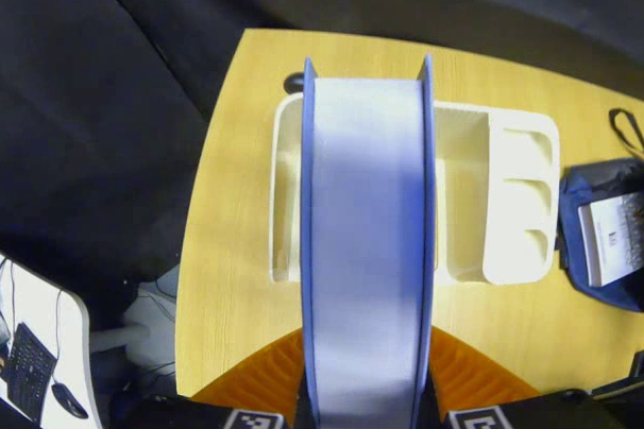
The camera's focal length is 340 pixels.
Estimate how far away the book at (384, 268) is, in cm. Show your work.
Actual size ~ 4.7 cm
Edge pixels: (300, 268), (434, 268)
Apparent size = 434 - 300 = 134 px
Depth = focal length * actual size / apparent size = 340 * 4.7 / 134 = 11.9 cm
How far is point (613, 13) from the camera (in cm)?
37.1
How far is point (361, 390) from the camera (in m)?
0.11
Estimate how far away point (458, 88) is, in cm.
56.4
